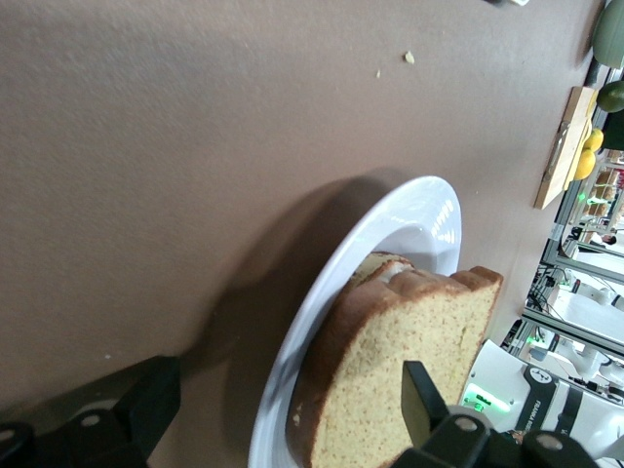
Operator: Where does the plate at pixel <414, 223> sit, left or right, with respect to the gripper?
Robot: right
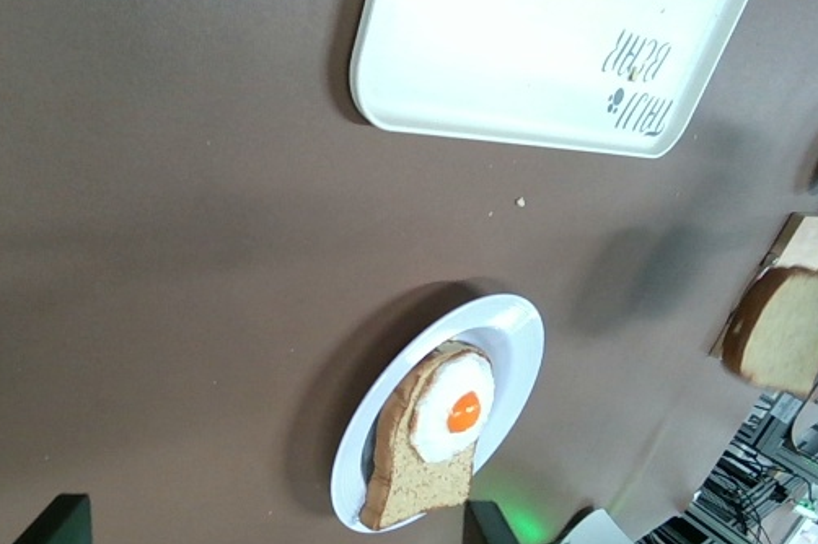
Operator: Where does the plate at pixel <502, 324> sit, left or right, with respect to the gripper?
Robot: right
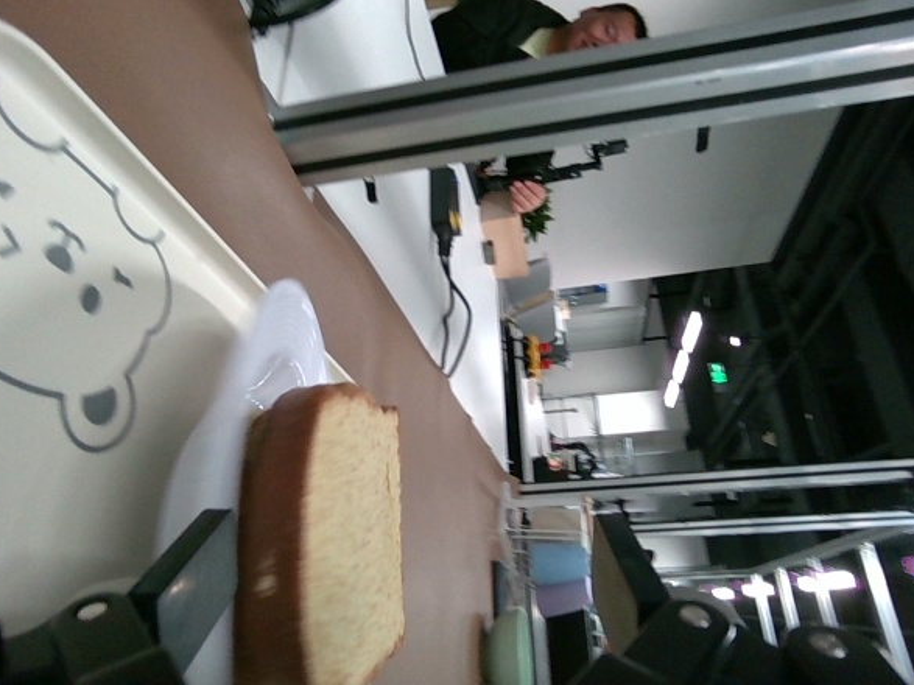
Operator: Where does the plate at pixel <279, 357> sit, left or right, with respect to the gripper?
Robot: left
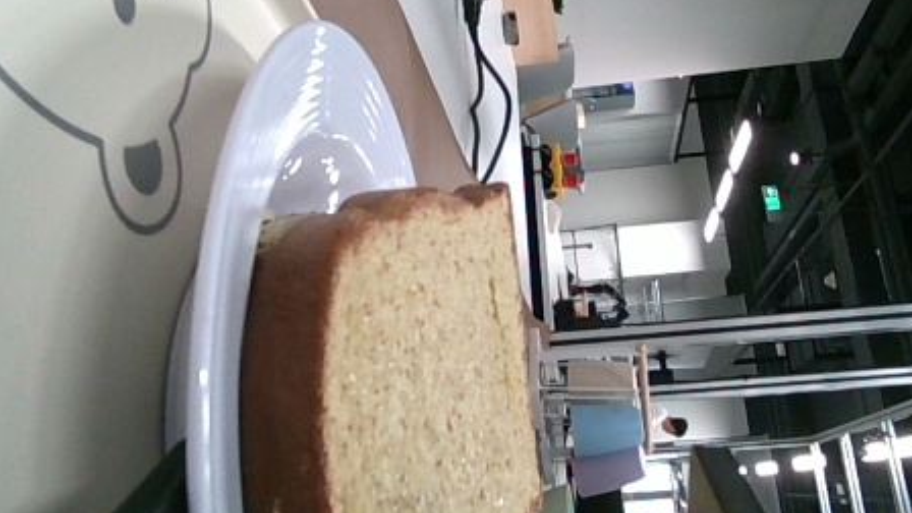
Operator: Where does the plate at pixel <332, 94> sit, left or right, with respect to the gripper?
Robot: left
